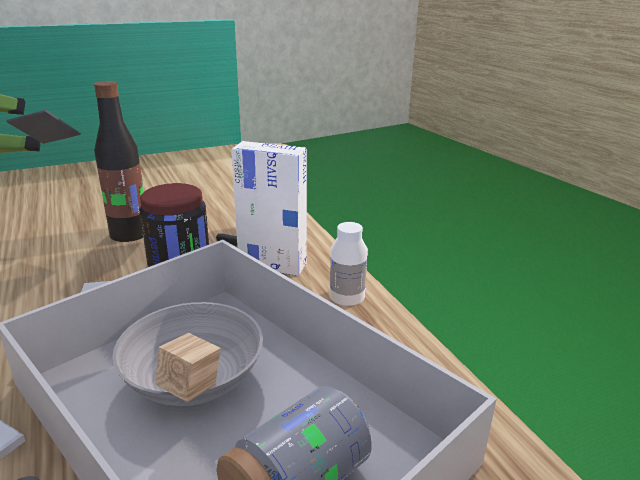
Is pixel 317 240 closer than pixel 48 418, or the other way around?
pixel 48 418

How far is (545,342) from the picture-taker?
82.15 inches

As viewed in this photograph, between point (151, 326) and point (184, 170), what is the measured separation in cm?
59.0

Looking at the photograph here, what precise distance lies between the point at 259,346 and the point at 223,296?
0.580ft

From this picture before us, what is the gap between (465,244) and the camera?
2.795m

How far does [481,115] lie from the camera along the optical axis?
4.097 meters

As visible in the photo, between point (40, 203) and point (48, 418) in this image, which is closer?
point (48, 418)

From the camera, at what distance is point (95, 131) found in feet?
3.739

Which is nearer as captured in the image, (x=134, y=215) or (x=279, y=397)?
(x=279, y=397)

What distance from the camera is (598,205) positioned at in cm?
326.3

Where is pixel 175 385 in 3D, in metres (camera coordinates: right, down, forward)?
(-0.122, 0.123, 0.464)

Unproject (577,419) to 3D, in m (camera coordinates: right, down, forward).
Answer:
(0.815, 0.568, 1.739)

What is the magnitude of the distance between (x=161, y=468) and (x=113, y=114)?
49.9 cm

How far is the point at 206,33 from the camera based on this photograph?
1148 millimetres

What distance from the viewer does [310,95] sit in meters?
4.227

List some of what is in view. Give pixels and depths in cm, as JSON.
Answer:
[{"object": "bottle", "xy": [117, 167], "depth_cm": 78.3}, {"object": "tile", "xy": [43, 126], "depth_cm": 75.4}]

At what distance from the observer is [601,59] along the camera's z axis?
3213 mm

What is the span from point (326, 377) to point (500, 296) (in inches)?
77.18
